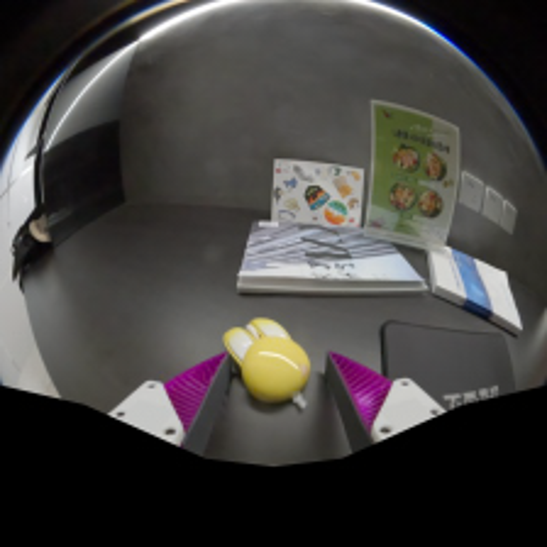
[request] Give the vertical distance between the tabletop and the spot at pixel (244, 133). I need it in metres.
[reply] approx. 0.219 m
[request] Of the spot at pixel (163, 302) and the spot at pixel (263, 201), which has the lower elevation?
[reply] the spot at pixel (163, 302)
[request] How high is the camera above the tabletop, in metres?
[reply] approx. 0.193 m
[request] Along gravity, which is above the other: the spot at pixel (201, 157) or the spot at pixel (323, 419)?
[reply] the spot at pixel (201, 157)
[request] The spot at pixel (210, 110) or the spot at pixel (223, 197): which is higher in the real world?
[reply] the spot at pixel (210, 110)
